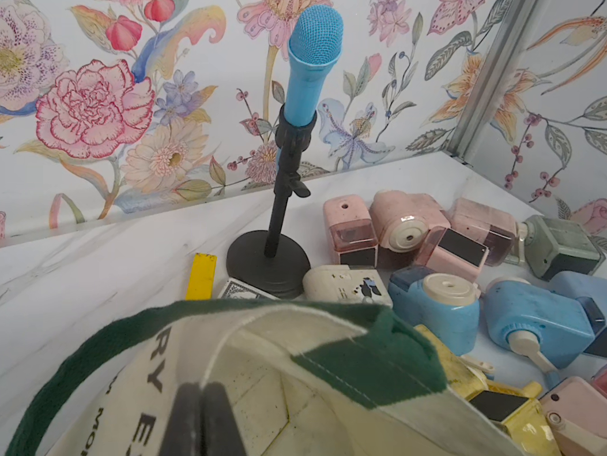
Q: What's nearer the camera in this picture, the spot at [256, 113] or the spot at [414, 173]?
A: The spot at [256, 113]
Q: What's the range from the camera to the spot at [294, 146] (millimeters)?
A: ~425mm
Q: I need the actual distance from the spot at [414, 173] to the spot at [384, 146], not the on-screen one. Answer in millimeters.
A: ~75mm
